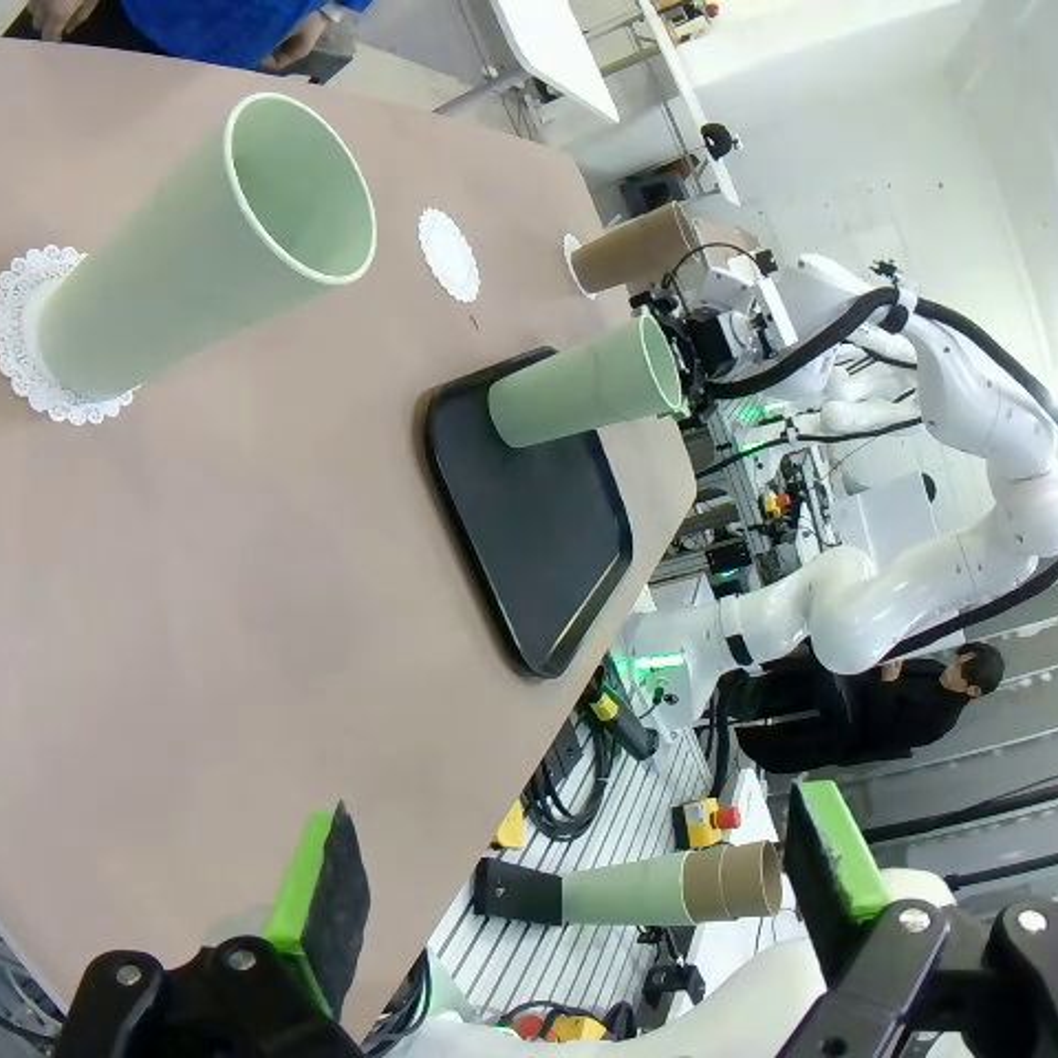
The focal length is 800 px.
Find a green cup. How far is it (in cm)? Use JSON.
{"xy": [598, 384], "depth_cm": 66.3}
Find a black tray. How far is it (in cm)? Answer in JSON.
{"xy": [538, 516], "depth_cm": 77.8}
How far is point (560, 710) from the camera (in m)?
0.71
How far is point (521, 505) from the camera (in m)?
0.75
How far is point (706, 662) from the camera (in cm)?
118.6
